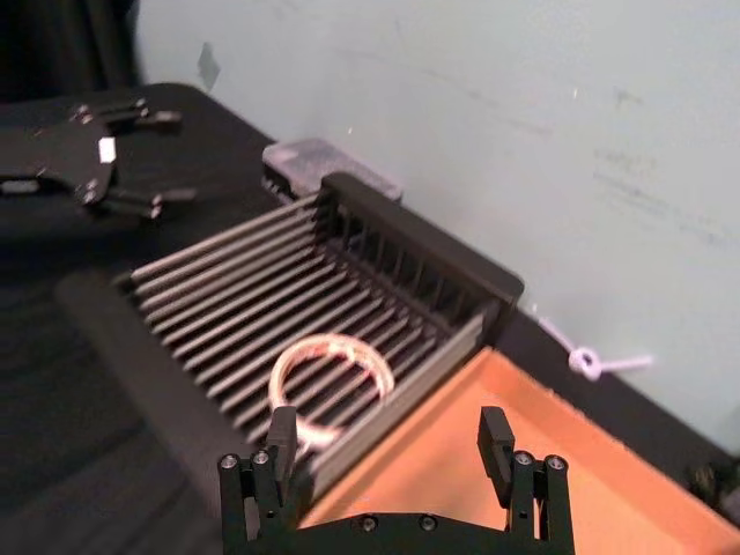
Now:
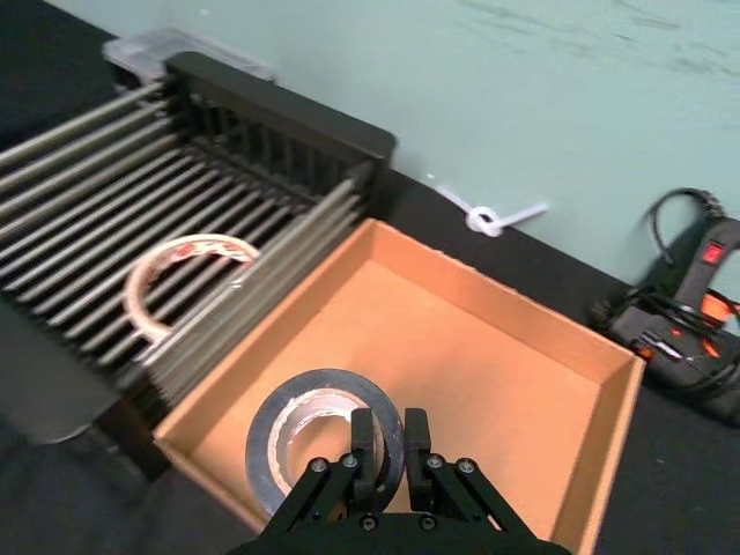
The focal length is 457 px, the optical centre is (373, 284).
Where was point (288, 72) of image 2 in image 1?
[417, 193]
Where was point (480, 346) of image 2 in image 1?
[579, 491]
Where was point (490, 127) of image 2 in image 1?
[606, 281]
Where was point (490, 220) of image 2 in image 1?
[591, 363]
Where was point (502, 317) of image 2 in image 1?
[604, 466]
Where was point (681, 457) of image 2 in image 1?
out of view
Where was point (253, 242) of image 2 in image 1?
[377, 347]
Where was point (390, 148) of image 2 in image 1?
[519, 292]
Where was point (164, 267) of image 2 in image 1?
[300, 361]
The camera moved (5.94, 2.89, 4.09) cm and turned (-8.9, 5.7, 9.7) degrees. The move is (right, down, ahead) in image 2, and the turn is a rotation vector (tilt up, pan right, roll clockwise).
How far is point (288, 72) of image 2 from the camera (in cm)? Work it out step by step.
Match in image 1: (417, 193)
Lens distortion: small
Without the rotation = (417, 193) rotated by (8.9, -5.7, -9.7) degrees = (350, 114)
Shift in x = 350 − 288 = 62 px
Pixels from centre = 350 − 373 = -23 px
Depth = (focal length × move right − pixels from centre × move ahead) / shift = (457 × 5.94 − (-23) × 4.09) / 62 = (2714.58 − (-94.07)) / 62 = 2808.65 / 62 = 45.3 cm
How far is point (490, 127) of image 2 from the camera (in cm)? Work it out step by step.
Match in image 1: (606, 281)
Lens distortion: small
Without the rotation = (606, 281) rotated by (8.9, -5.7, -9.7) degrees = (546, 177)
Shift in x = 546 − 490 = 56 px
Pixels from centre = 546 − 373 = 173 px
Depth = (focal length × move right − pixels from centre × move ahead) / shift = (457 × 5.94 − 173 × 4.09) / 56 = (2714.58 − 707.57) / 56 = 2007.01 / 56 = 35.8 cm
